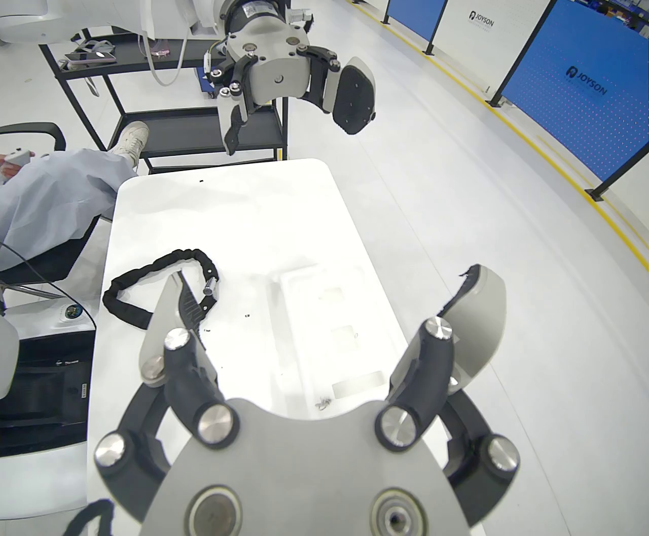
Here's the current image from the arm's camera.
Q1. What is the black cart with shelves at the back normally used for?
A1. It is normally used for holding and moving tools or other items around.

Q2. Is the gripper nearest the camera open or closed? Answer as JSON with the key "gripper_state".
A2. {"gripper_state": "open"}

Q3. i need the depth for the black shelf cart at pixel (192, 131)
Measure in cm.
A3. 108.9 cm

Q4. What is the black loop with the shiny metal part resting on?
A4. It is resting on the white table.

